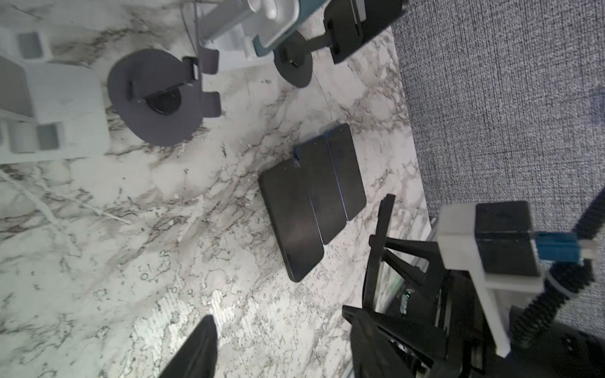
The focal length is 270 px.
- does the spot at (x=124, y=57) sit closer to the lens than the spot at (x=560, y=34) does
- yes
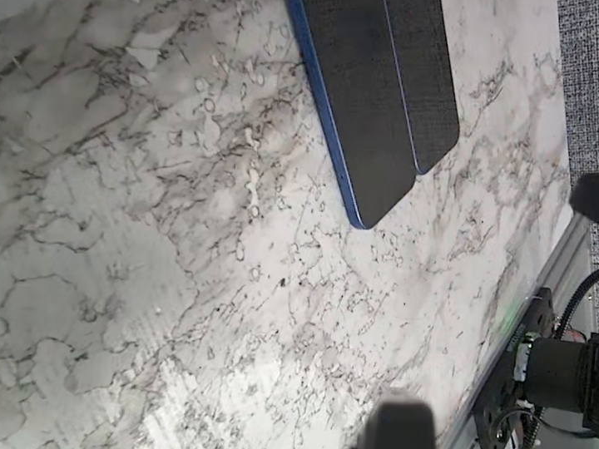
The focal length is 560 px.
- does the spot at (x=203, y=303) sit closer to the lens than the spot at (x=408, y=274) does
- yes
